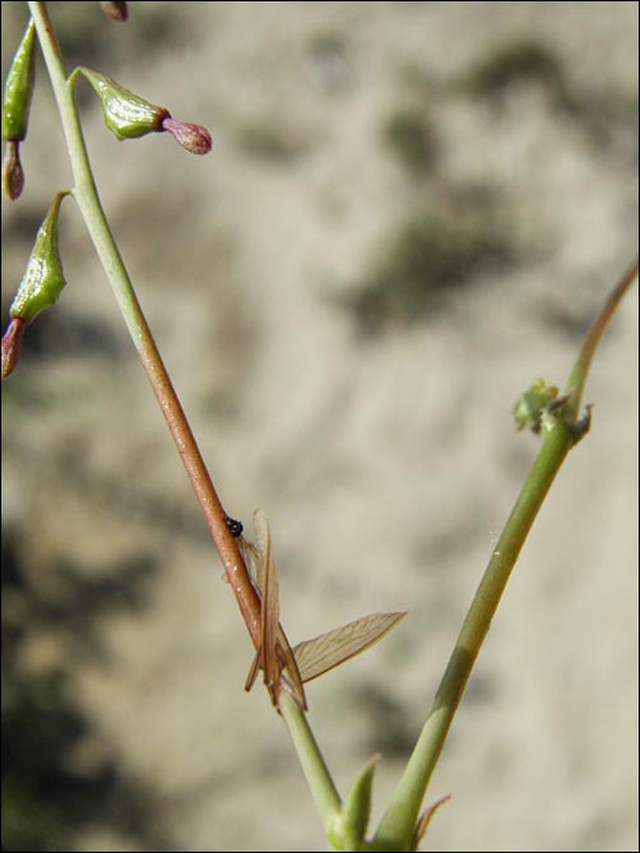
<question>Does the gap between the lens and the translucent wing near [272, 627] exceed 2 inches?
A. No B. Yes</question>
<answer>B.</answer>
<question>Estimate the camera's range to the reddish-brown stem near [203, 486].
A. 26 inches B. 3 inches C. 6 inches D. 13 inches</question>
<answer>B.</answer>
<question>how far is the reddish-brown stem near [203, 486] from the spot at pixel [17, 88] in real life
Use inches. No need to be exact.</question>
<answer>1 inch</answer>
